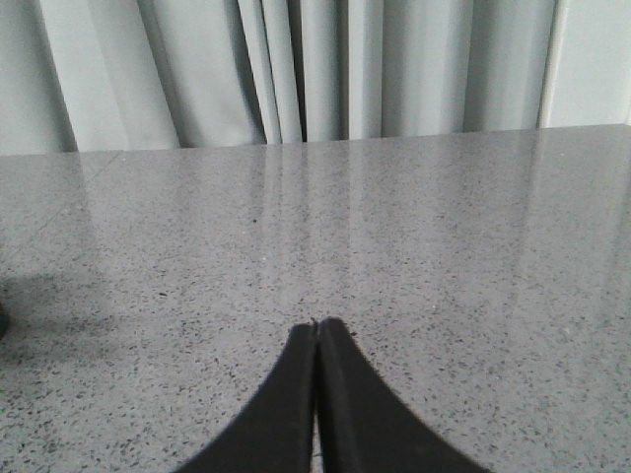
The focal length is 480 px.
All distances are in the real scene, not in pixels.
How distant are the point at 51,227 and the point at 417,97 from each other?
0.478m

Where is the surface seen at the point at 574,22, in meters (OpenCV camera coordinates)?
(0.325, -0.260, 0.622)

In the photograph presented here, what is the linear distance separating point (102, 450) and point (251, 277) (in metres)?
0.145

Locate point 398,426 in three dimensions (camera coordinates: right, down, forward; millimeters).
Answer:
(12, 29, 71)

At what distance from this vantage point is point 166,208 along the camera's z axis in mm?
446

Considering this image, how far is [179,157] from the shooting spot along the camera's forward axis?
593 millimetres

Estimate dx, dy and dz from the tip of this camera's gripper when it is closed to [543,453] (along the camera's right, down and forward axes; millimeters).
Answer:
(89, 59, 77)

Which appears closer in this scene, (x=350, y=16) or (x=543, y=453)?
(x=543, y=453)

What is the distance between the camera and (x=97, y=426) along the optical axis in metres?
0.213

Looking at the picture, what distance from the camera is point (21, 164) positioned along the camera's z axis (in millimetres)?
586

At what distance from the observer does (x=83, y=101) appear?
0.615 m

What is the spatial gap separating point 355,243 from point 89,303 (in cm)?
18.6

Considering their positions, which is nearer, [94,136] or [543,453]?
[543,453]

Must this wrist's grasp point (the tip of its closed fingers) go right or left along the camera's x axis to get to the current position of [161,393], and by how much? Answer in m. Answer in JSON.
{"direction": "left", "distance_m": 0.075}

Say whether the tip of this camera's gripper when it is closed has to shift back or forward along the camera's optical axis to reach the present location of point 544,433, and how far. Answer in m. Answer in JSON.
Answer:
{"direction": "forward", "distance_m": 0.086}

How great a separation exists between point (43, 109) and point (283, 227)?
419 mm

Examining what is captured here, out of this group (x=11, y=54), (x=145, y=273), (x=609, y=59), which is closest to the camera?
(x=145, y=273)

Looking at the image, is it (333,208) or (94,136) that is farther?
(94,136)

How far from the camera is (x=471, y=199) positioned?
44.5cm

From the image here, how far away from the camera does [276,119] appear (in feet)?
2.174

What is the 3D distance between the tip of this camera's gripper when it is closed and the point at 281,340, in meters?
0.151

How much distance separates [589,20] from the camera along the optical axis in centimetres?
61.8

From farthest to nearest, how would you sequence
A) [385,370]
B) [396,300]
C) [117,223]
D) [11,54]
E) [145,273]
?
[11,54]
[117,223]
[145,273]
[396,300]
[385,370]

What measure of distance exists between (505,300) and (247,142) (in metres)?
0.482

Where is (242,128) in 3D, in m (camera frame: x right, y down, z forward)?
(-0.110, -0.138, 0.684)

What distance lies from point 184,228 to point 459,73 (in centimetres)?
44.6

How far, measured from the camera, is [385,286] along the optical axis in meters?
0.311
